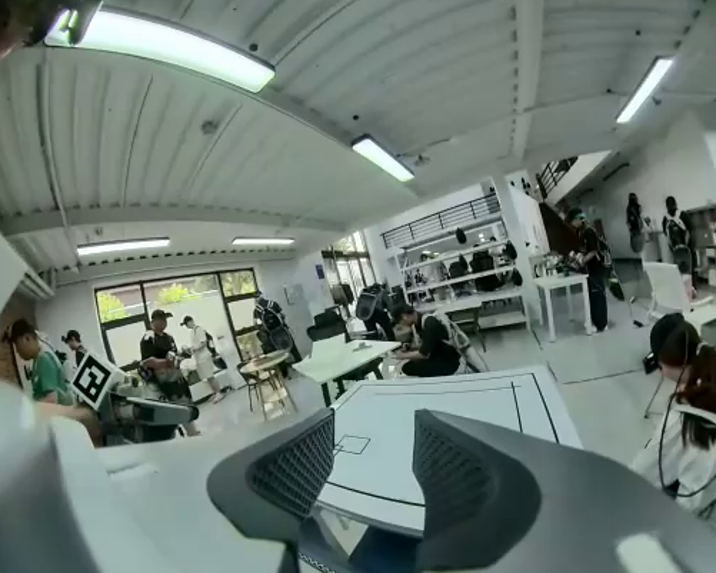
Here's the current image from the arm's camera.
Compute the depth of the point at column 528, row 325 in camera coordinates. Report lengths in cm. 257.9 cm or so.
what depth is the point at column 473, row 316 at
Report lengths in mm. I'd say 2620 mm.
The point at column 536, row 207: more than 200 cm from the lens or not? yes
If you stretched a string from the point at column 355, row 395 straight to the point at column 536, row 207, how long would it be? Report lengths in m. Looks like 5.613 m.
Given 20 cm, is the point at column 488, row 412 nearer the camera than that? no
